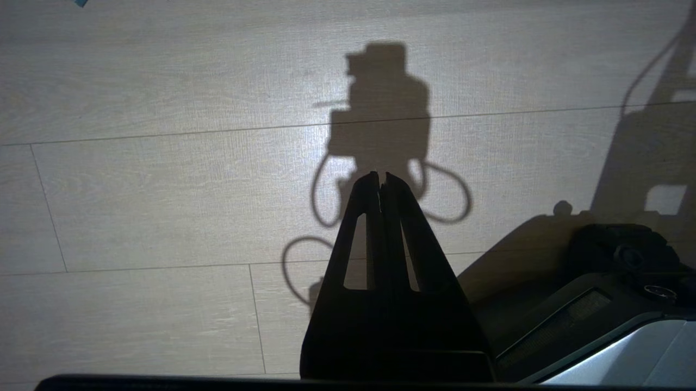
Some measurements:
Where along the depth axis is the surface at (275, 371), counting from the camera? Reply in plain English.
That's 581mm.

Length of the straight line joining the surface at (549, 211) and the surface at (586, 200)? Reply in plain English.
Roughly 52mm.

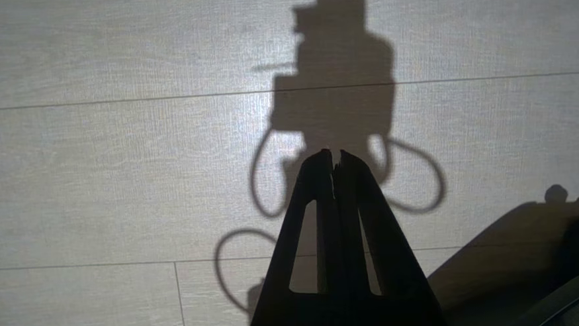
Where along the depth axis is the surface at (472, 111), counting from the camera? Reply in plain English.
That's 479mm.

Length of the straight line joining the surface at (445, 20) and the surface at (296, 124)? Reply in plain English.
Roughly 193mm.

